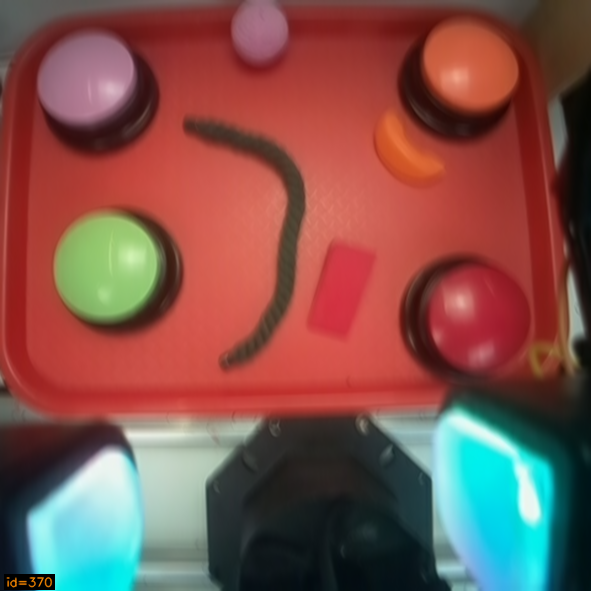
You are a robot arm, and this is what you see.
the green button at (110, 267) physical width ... 6.9 cm
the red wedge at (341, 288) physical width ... 3.1 cm
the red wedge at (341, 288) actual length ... 6.3 cm
